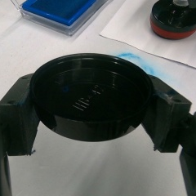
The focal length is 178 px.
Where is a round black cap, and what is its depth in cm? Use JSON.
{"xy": [91, 87], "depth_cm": 9.8}
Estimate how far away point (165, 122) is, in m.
0.075
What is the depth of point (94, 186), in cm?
12.8
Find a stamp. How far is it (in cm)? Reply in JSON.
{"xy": [177, 19], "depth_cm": 17.8}
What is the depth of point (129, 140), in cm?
14.3
